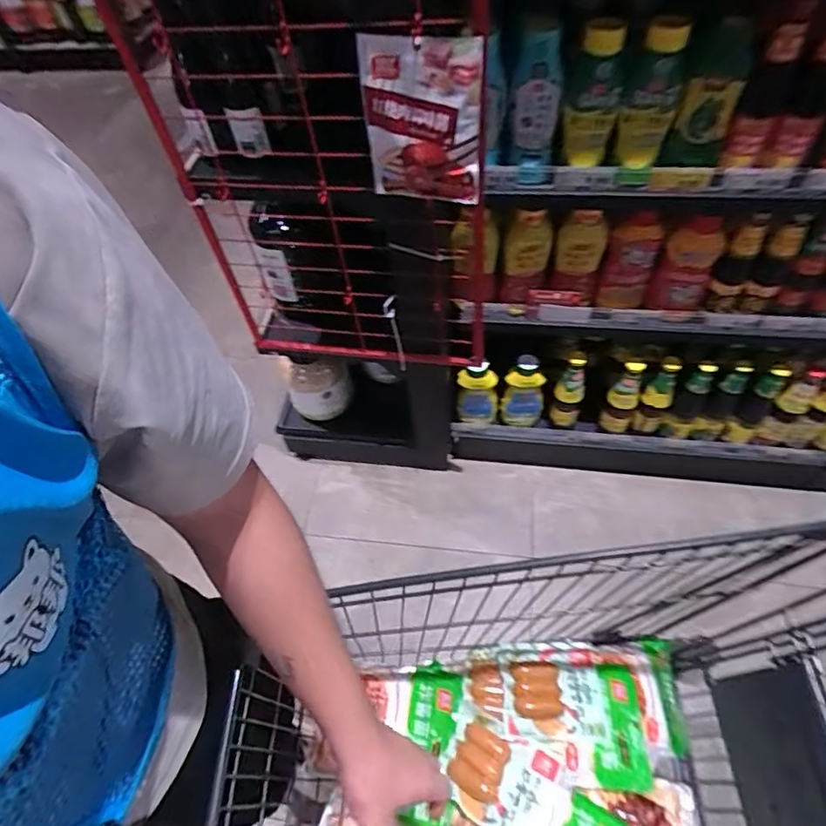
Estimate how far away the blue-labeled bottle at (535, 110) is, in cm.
80.7
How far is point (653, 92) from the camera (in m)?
0.745
